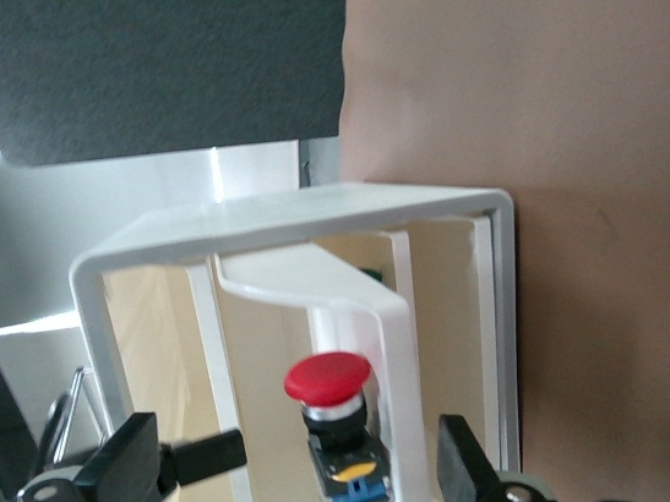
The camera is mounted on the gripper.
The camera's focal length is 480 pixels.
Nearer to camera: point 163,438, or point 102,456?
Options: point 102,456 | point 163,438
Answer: point 102,456
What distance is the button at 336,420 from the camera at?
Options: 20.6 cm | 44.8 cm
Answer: 20.6 cm
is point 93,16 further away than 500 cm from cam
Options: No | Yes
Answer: No
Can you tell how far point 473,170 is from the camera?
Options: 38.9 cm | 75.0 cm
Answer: 38.9 cm
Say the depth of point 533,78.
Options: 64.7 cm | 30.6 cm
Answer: 30.6 cm
